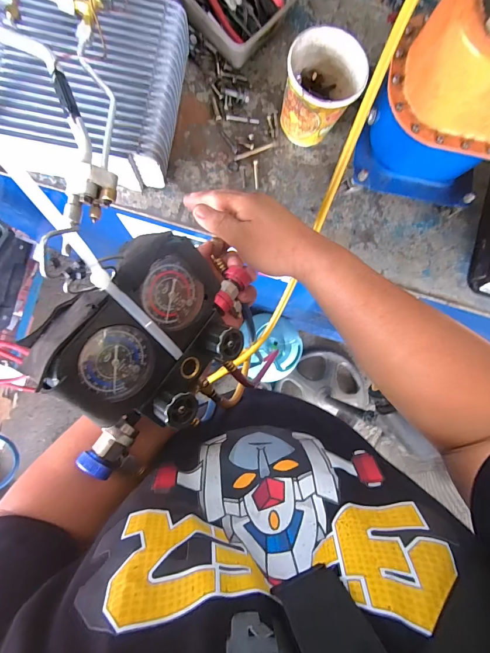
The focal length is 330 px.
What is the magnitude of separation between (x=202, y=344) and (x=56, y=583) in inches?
7.94

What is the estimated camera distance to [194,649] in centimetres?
14.7

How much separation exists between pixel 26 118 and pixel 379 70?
430 millimetres

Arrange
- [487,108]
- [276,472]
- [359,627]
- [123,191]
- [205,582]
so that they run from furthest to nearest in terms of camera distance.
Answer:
[123,191] > [487,108] > [276,472] > [205,582] > [359,627]

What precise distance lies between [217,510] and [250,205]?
0.887 ft

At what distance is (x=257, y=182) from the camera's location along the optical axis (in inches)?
20.66

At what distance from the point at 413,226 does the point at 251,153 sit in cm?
28.9

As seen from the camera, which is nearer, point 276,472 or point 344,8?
point 276,472

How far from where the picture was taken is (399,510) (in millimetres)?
217

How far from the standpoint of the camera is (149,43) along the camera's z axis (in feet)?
1.41

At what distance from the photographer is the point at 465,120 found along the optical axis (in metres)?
0.39

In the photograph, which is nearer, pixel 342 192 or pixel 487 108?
pixel 487 108

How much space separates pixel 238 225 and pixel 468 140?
323 mm

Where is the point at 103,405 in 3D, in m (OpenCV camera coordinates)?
(-0.112, 0.062, 0.261)

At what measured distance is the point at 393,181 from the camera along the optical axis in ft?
1.71

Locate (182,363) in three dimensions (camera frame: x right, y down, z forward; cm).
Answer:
(-6.0, 3.5, 31.4)

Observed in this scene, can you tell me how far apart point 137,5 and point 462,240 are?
1.900 feet

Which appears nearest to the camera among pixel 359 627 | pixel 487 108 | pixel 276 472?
pixel 359 627

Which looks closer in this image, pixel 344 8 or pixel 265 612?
pixel 265 612

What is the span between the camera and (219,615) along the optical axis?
16.0cm

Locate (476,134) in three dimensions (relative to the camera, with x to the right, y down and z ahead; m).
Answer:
(0.285, -0.236, 0.407)

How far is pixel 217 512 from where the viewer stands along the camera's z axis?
0.805 feet

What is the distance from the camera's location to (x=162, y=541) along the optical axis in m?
0.20
